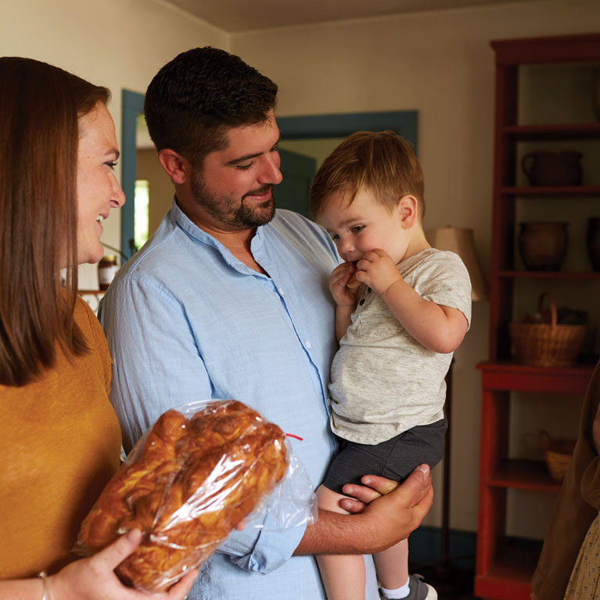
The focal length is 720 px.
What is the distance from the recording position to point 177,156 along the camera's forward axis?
1527mm

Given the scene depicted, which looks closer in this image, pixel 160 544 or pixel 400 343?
pixel 160 544

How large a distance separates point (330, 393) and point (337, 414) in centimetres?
5

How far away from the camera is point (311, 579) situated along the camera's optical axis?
1.40m

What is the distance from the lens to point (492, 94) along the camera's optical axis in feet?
13.0

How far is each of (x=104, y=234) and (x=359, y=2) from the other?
1.87m

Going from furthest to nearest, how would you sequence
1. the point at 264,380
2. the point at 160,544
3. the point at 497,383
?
the point at 497,383 > the point at 264,380 > the point at 160,544

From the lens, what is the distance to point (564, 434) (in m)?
3.91

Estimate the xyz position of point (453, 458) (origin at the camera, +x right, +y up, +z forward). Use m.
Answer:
(0.88, -0.92, 4.14)

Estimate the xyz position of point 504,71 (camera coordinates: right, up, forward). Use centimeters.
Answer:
(103, 115, 362)

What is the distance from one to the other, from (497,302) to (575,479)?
5.25ft

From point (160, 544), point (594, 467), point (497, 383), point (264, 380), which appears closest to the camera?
point (160, 544)

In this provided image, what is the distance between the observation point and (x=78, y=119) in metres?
1.04

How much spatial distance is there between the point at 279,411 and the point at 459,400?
2894 millimetres

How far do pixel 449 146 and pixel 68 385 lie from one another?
3390 mm

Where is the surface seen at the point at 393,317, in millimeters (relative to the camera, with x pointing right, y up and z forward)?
(195, -36, 1497)

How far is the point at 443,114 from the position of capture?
13.4ft

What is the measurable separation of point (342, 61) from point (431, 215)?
1.07m

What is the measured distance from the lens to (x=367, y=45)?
4.21m

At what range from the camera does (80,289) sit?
10.4 feet

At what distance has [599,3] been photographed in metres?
3.71

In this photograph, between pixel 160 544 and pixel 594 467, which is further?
pixel 594 467

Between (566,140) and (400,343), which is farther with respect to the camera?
(566,140)
